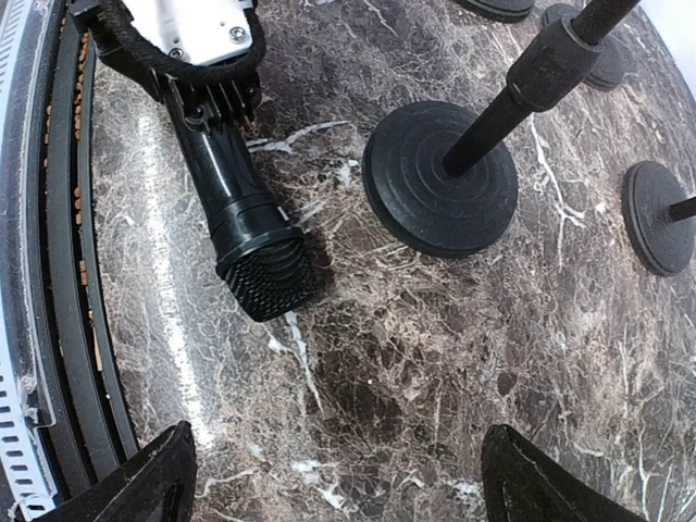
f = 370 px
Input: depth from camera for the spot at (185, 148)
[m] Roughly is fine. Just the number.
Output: 0.19
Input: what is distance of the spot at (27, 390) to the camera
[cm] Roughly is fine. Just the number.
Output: 18
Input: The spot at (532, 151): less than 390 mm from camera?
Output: Yes
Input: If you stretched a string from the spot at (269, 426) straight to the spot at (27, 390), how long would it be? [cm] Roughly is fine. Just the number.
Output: 17
